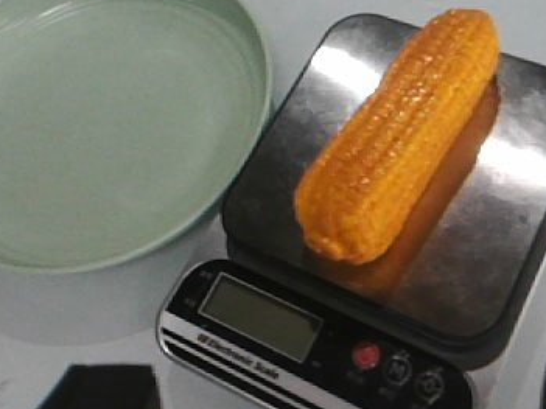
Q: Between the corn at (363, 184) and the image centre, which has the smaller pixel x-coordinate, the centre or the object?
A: the centre
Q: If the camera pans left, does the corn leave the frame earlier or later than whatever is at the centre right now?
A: earlier
